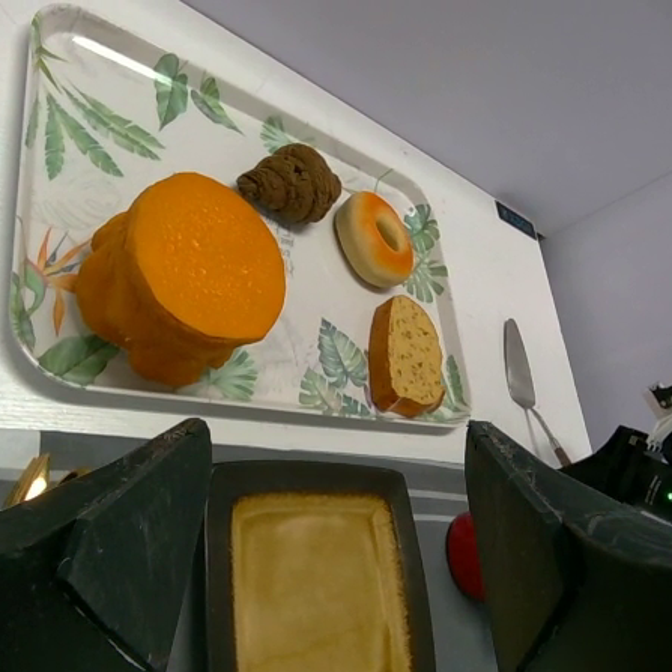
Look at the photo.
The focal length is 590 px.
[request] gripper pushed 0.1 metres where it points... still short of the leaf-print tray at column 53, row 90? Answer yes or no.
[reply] Yes
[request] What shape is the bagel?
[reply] A ring
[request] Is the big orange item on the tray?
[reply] Yes, it is on the tray.
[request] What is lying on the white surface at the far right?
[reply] A cake server or spatula
